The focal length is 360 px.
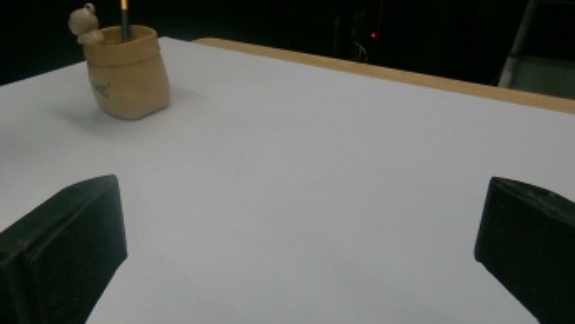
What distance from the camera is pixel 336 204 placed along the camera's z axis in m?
0.243

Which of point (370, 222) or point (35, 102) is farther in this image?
point (35, 102)

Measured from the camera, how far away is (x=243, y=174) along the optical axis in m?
0.276

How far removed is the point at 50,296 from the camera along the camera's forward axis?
5.9cm

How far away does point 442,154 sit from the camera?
29.5cm

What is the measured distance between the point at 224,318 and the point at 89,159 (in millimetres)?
206

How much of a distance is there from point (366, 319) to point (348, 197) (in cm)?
9.3

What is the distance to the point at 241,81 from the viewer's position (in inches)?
17.61

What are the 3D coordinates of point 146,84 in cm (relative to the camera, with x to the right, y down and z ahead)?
(-14.0, -7.7, 35.3)

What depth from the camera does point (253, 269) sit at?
19.7 cm

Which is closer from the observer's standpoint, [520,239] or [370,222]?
[520,239]

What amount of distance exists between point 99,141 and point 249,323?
24.3 cm

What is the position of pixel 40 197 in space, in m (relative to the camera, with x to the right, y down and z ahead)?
(-0.183, 0.027, 0.256)

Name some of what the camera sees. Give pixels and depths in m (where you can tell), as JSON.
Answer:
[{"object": "cup", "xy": [126, 74], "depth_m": 0.338}, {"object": "thin stick", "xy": [122, 12]}]

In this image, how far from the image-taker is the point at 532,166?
0.908ft

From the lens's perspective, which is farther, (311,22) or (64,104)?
(311,22)

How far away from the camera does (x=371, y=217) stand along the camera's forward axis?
0.760 feet

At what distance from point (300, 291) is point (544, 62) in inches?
62.60
